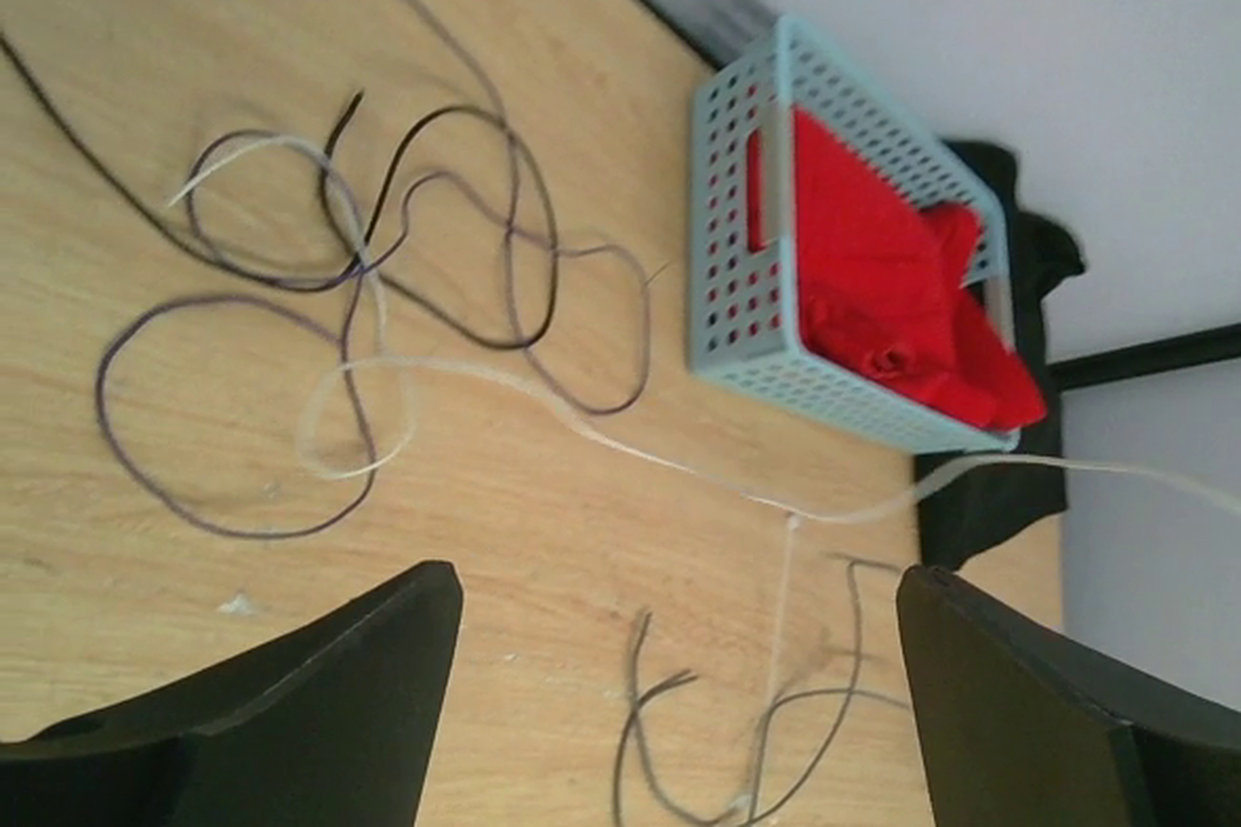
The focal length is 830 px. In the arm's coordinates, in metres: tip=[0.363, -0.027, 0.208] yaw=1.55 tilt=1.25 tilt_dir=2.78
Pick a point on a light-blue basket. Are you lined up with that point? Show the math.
Light-blue basket: at (749, 352)
Where the gripper would land if it went straight down: (245, 638)
Offset right in the image ≈ 0.221 m
Offset up in the image ≈ 0.160 m
Image right, in the arm's axes = (cos(yaw), sin(yaw)) = (cos(1.55), sin(1.55)) = (0.021, 1.000)
Image up, in the arm's axes = (-sin(yaw), cos(yaw)) = (-1.000, 0.021)
Move = offset right × image right + offset up × image up = 0.221 × (0.021, 1.000) + 0.160 × (-1.000, 0.021) = (-0.155, 0.224) m
Goal = tip + move = (0.363, -0.027) + (-0.155, 0.224) = (0.208, 0.197) m
Distance to move = √((-0.155)² + 0.224²) = 0.272 m
Lined up (within 0.02 m)? 0.272 ≥ 0.02, so no
